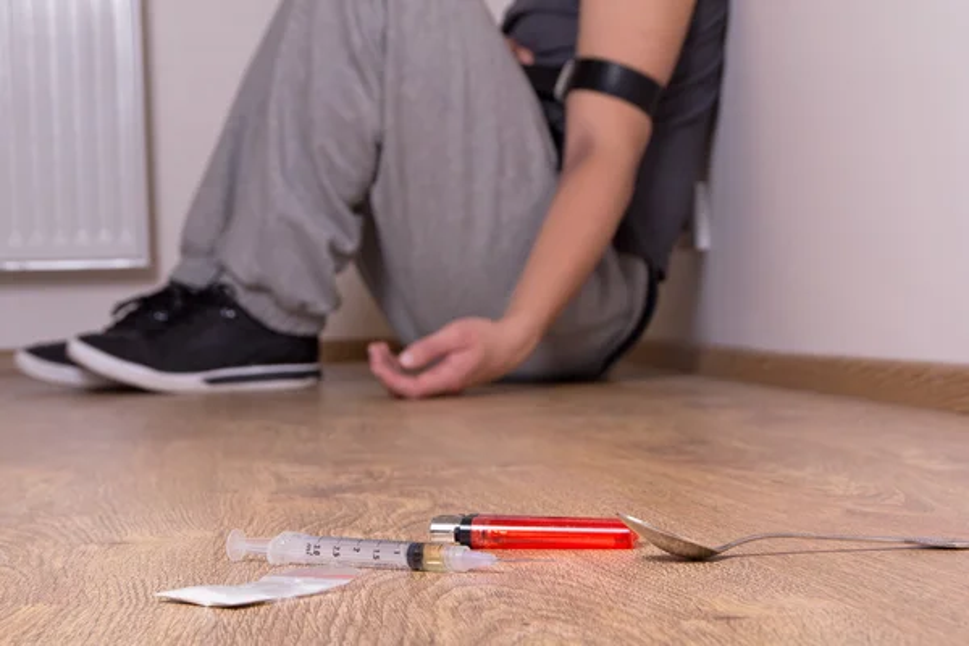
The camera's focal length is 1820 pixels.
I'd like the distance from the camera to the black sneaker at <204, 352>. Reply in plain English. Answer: The z-distance from the camera to the black sneaker at <204, 352> is 6.6 ft.
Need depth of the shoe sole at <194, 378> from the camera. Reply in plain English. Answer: The shoe sole at <194, 378> sits 6.6 ft from the camera.
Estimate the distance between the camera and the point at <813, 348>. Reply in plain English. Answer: The point at <813, 348> is at a depth of 6.7 ft.
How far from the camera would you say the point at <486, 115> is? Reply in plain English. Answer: In camera coordinates, the point at <486, 115> has a depth of 6.5 ft.
